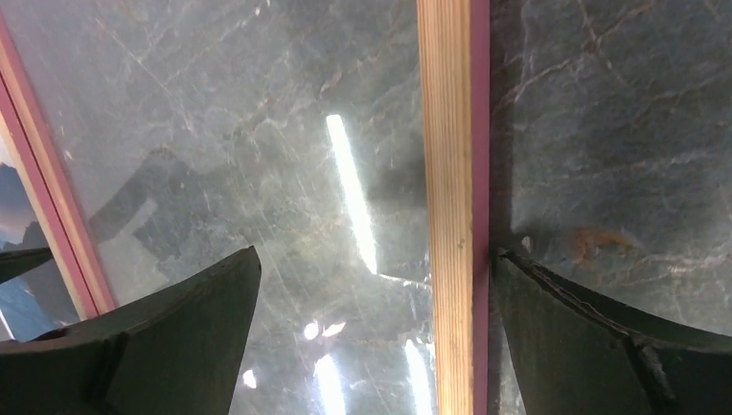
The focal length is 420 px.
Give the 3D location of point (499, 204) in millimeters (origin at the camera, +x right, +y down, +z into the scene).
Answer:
(47, -1, 144)

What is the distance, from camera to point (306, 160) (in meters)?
0.184

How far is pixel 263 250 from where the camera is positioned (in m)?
0.222

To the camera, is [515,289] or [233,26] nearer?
[515,289]

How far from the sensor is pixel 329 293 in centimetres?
20.7

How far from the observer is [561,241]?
13.8 centimetres

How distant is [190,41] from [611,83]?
17.6 cm

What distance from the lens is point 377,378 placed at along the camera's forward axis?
21.1cm

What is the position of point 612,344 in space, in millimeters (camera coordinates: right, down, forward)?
(44, 25, 72)

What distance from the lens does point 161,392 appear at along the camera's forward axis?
84 mm

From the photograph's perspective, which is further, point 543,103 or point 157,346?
point 543,103

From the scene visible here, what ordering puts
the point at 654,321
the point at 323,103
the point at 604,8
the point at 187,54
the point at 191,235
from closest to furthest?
the point at 654,321 → the point at 604,8 → the point at 323,103 → the point at 187,54 → the point at 191,235

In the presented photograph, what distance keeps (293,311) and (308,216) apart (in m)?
0.064

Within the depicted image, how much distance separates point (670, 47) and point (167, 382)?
14.5 cm

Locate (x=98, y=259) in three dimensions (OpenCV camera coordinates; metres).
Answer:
(-0.214, 0.042, 0.336)

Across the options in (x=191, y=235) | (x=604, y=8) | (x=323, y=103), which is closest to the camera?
(x=604, y=8)

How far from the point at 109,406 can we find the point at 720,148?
15.0 cm

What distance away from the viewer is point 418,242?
0.552 feet

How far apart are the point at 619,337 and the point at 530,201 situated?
73mm

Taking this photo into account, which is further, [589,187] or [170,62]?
[170,62]

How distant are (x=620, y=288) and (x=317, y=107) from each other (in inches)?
5.08

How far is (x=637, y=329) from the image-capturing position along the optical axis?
7.4cm

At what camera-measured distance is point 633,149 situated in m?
0.117
